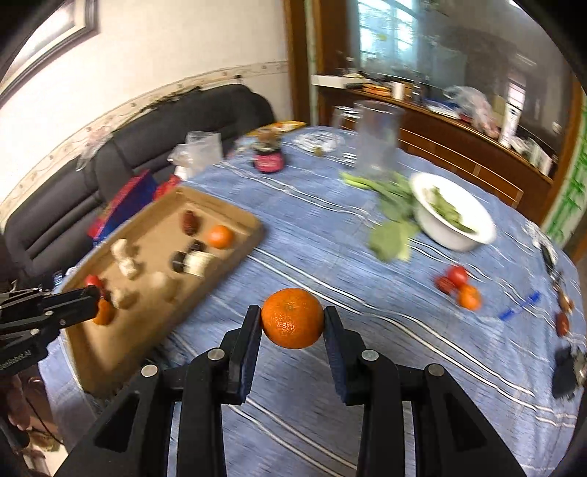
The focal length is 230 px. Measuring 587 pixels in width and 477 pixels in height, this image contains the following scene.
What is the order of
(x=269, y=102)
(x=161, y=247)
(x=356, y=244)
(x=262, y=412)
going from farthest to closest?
(x=269, y=102)
(x=161, y=247)
(x=356, y=244)
(x=262, y=412)

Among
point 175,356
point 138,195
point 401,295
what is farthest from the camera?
point 138,195

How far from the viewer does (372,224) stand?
306 mm

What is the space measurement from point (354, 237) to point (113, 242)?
377 millimetres

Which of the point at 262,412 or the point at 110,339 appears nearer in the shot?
the point at 262,412

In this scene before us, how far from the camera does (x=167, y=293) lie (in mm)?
231

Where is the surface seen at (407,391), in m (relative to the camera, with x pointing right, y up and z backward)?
(0.043, -0.051, -0.063)

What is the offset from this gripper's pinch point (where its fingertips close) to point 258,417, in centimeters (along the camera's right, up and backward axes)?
(-2.9, -10.8, -2.9)

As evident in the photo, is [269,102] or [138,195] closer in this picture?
[138,195]

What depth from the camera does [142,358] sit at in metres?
0.186

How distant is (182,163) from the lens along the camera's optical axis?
2.343 feet

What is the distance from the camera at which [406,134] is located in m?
0.727

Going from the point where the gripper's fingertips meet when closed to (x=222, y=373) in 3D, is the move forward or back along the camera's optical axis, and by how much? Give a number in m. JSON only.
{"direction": "back", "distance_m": 0.057}

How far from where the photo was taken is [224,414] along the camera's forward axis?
159mm

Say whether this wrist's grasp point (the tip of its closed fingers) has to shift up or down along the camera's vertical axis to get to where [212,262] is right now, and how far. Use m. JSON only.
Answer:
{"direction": "up", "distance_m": 0.025}

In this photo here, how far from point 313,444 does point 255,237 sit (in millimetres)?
237

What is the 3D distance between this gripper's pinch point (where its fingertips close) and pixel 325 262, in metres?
0.148

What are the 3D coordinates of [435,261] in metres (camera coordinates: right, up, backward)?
(0.195, -0.011, -0.257)

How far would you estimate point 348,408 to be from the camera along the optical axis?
16.0 centimetres

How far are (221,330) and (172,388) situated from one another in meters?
0.152

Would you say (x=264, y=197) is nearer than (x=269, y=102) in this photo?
Yes

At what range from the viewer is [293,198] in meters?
0.363

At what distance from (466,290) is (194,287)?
0.309 meters

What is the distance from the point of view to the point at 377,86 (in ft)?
2.366

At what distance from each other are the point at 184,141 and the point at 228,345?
1178mm

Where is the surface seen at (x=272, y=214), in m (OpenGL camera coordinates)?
(-0.027, 0.059, -0.338)

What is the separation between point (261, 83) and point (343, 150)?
3.886ft
